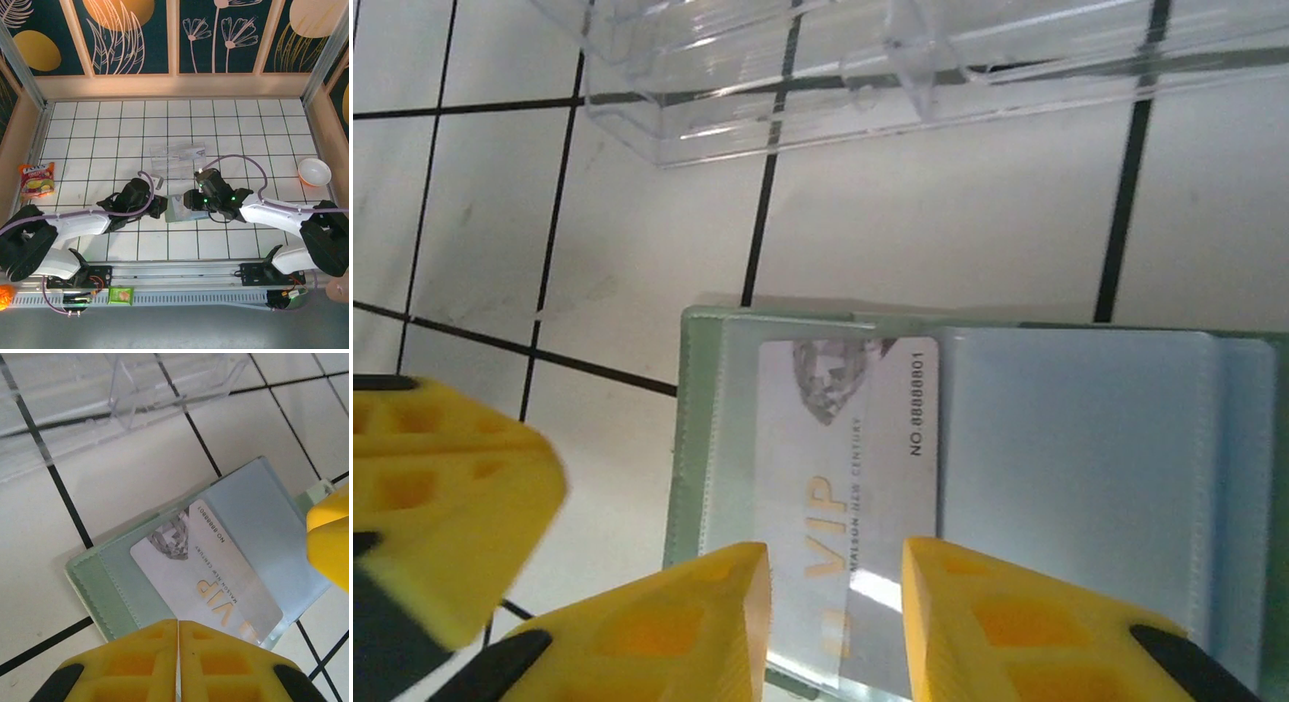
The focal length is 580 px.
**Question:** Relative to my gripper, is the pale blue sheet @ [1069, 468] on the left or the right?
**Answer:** For the pale blue sheet @ [1069, 468], it's right.

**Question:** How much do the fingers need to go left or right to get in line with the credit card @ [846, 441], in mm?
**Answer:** 4 mm right to line up with the credit card @ [846, 441].

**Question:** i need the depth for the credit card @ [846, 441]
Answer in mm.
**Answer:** I'd say 151 mm.

